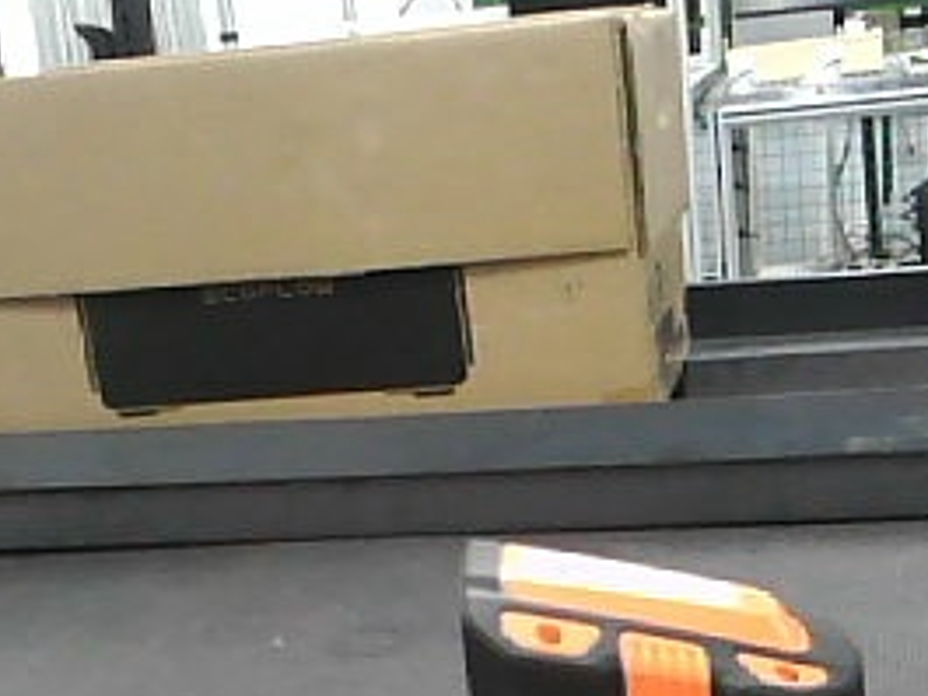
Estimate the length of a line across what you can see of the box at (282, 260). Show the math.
True span ≈ 22.3 cm
Opposite edges: (270, 49), (292, 416)
Span in the image = √((292 − 270)² + (416 − 49)²) = 368 px
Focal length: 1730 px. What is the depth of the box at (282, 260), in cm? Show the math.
Distance = focal length × true span ÷ span in the image = 1730 × 22.3 ÷ 368 = 104.8 cm
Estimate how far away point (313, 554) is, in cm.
106.6
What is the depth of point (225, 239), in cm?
105.7
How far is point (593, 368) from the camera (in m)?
1.057
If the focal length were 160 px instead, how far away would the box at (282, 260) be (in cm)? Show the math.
Distance = focal length × true span ÷ span in the image = 160 × 22.3 ÷ 368 = 9.7 cm
